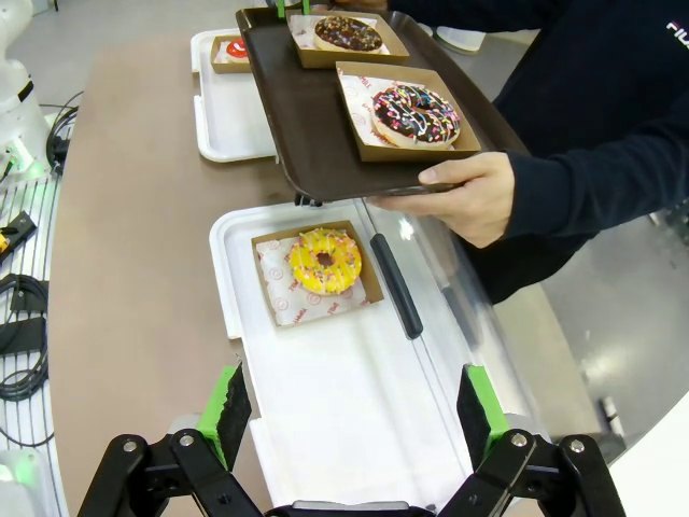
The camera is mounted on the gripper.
Give your best guess for how wide the yellow donut at pixel (x=324, y=257) is. [cm]
=> 9.3 cm.
So how far away from us is the yellow donut at pixel (x=324, y=257) in this picture? [cm]
=> 50.6 cm.
Depth reading at the dark serving tray at pixel (x=303, y=99)? [cm]
=> 40.0 cm.
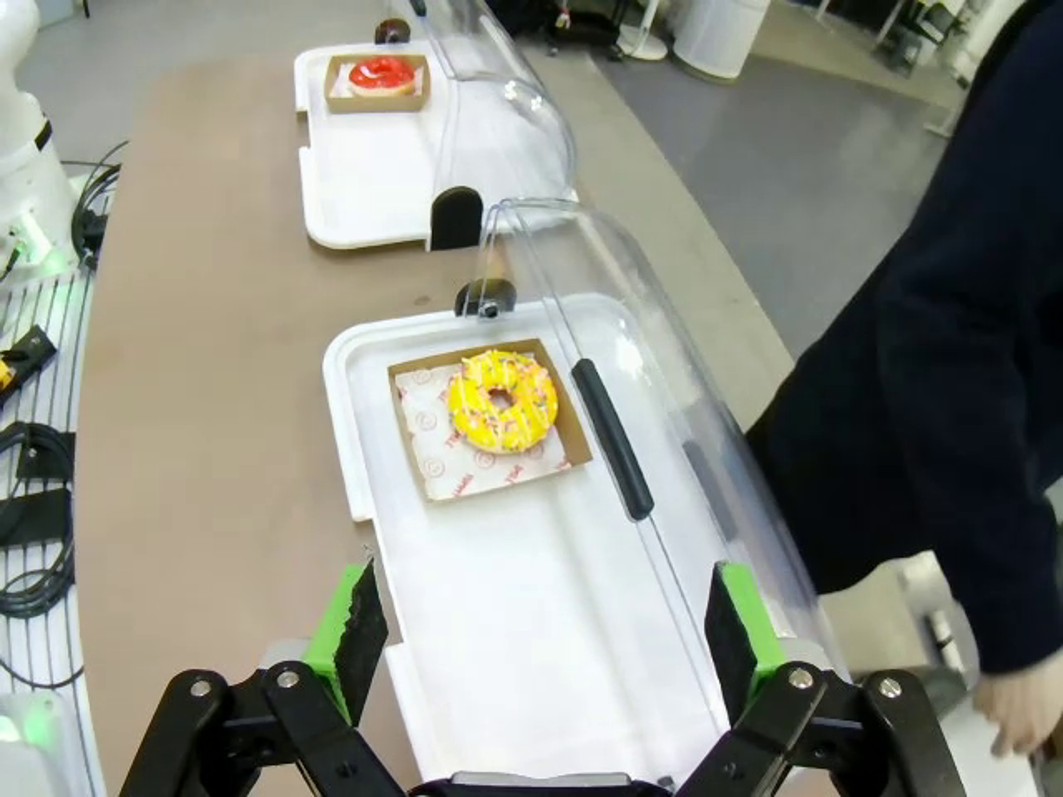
So how far away from us is the yellow donut at pixel (x=495, y=430) in this picture? [cm]
=> 49.0 cm.
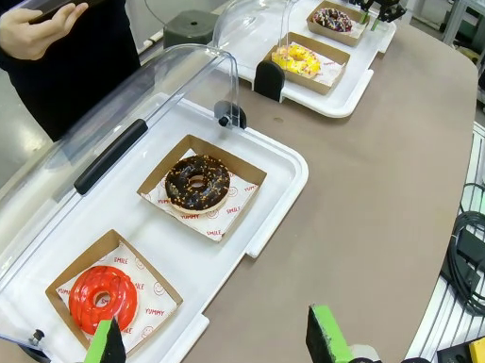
So how far away from us is the shallow brown cardboard carton at pixel (x=108, y=241) in this picture? [cm]
=> 45.5 cm.
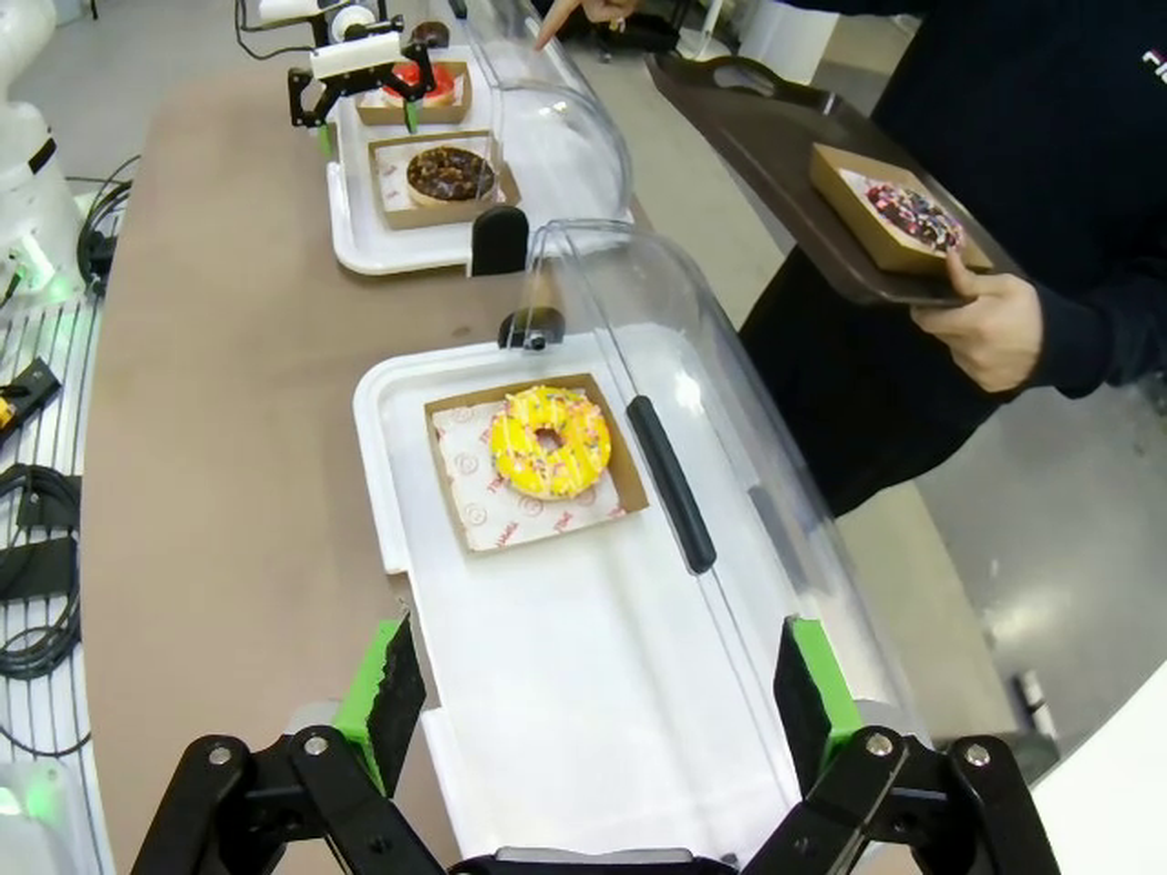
So how far away from us is the yellow donut at pixel (x=540, y=473) in this picture? [cm]
=> 49.0 cm.
